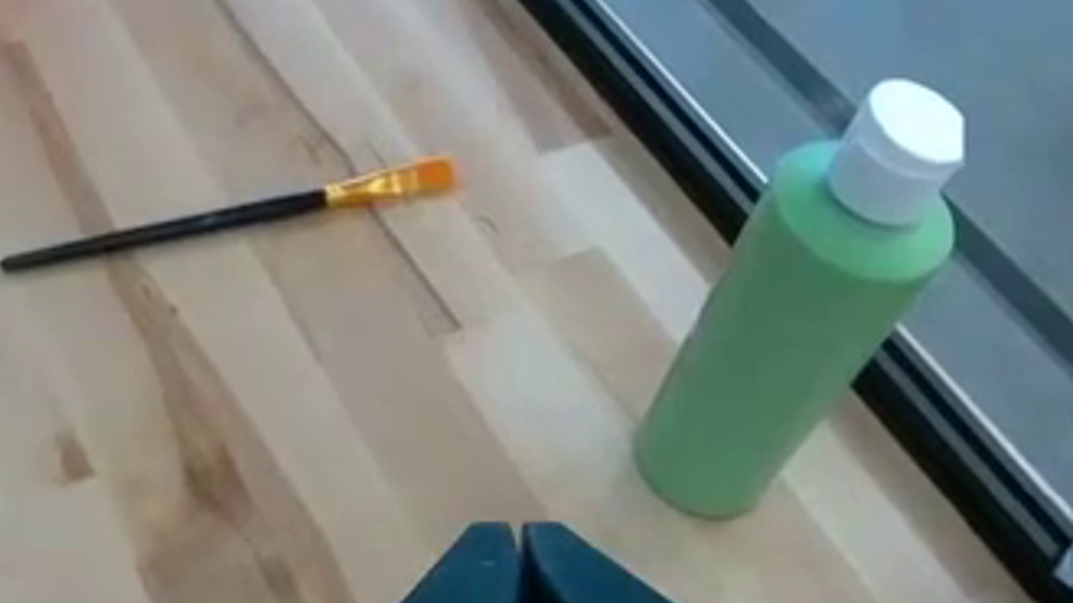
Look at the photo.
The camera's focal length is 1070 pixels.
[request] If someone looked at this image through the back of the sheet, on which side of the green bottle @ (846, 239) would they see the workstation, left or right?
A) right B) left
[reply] A
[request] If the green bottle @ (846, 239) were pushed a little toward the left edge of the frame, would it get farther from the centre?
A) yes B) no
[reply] B
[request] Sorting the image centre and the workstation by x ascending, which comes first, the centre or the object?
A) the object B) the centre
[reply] A
